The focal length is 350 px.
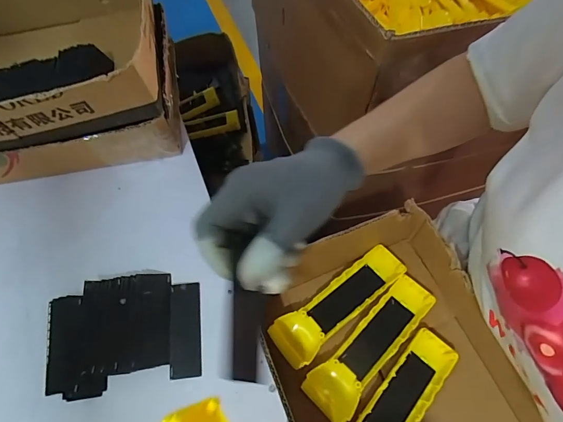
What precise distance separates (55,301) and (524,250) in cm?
42.4

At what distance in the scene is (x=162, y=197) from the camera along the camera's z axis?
0.435 meters

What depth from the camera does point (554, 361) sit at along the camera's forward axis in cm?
22.2

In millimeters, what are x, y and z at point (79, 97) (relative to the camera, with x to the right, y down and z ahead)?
(-192, -108, 322)

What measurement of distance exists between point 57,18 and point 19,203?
9.98 inches

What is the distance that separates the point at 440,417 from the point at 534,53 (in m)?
0.333

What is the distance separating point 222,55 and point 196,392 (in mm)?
701

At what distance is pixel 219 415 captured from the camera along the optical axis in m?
0.223

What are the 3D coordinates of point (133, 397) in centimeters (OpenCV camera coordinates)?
(-14.1, 17.7, 32.3)

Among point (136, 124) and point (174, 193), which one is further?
point (174, 193)

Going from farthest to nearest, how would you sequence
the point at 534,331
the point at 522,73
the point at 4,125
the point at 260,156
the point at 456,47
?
the point at 260,156 → the point at 456,47 → the point at 4,125 → the point at 522,73 → the point at 534,331

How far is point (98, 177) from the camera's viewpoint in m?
0.437

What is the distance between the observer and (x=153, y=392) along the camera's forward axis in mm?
325

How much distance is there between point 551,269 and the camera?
8.66 inches

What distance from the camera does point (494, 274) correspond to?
0.266m

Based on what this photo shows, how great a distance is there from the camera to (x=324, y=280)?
1.337 feet

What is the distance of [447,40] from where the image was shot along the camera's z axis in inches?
15.06

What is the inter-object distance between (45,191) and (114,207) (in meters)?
0.092

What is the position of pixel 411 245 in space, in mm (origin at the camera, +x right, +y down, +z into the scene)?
(157, 43, 427)

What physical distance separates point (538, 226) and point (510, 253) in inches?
1.09

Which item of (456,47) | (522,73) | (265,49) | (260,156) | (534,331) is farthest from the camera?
(265,49)

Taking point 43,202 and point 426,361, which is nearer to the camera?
point 426,361

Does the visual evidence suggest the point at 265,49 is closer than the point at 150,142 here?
No
